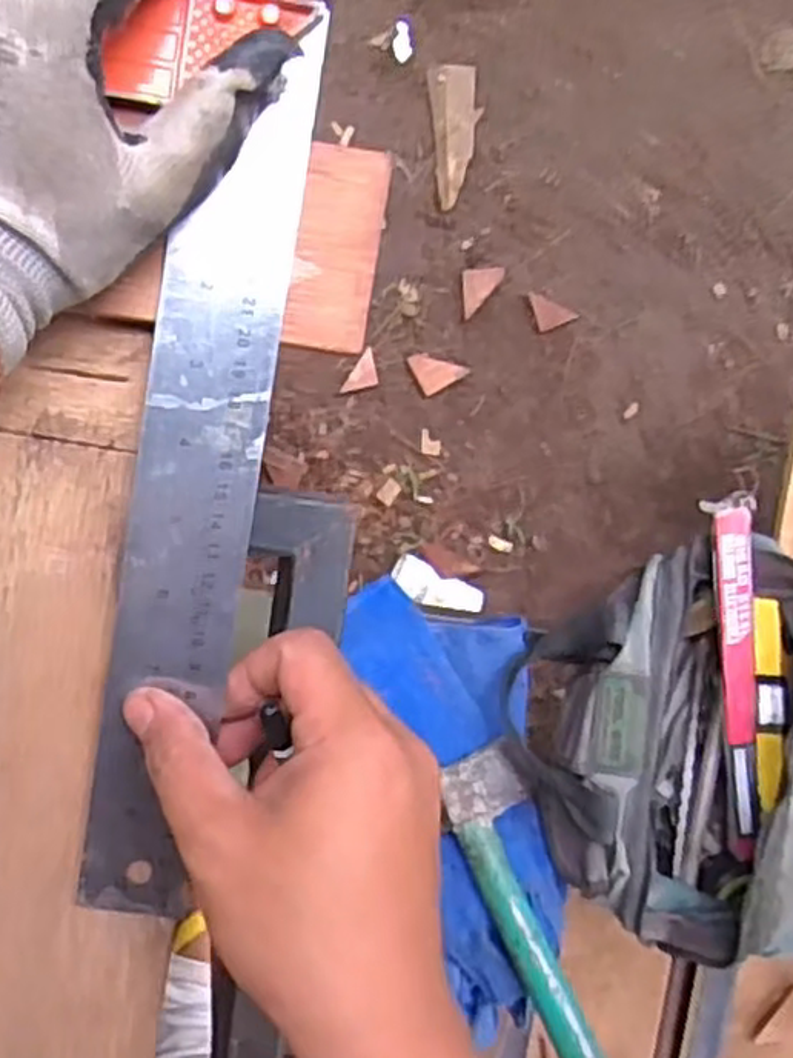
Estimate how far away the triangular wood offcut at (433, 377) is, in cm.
150.1
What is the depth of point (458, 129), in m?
1.45
